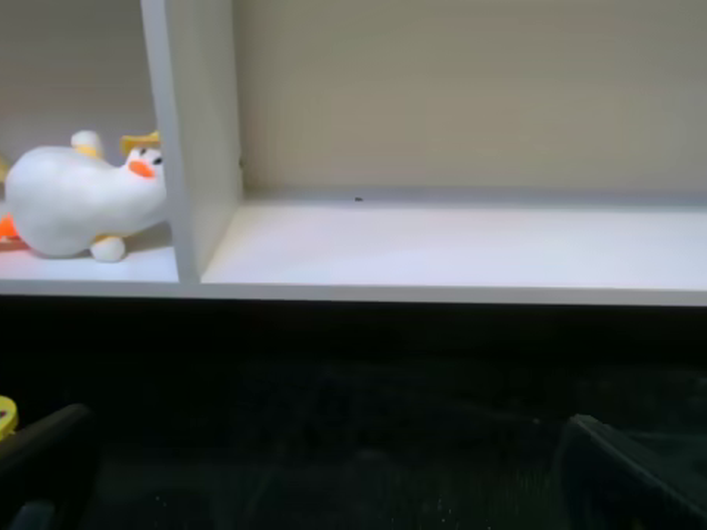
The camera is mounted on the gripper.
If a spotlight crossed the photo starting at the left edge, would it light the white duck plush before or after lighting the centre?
Before.
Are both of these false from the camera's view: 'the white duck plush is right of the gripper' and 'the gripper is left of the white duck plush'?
Yes.
